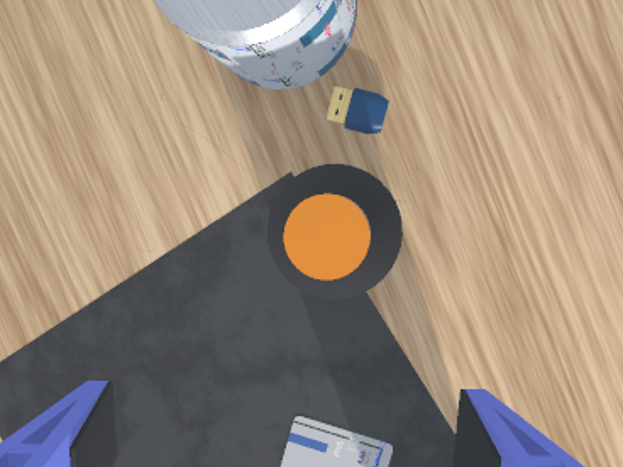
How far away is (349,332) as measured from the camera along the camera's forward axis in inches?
14.03

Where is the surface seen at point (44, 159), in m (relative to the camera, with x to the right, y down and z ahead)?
(-0.143, -0.039, 0.369)

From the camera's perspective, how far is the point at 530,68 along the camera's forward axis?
341 mm

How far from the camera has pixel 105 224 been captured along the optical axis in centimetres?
36.8

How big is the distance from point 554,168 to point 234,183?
0.517ft

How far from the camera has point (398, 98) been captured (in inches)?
13.70

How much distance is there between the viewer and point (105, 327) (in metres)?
0.371

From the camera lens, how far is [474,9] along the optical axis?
342 millimetres

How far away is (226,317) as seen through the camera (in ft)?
1.191

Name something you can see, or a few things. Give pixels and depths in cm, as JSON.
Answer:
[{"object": "plug", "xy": [358, 110], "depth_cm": 33.8}, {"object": "bottle", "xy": [334, 230], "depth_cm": 24.1}]

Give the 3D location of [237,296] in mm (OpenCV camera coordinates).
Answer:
(-39, 34, 362)

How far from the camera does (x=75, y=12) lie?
0.363m

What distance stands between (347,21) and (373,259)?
4.52 inches
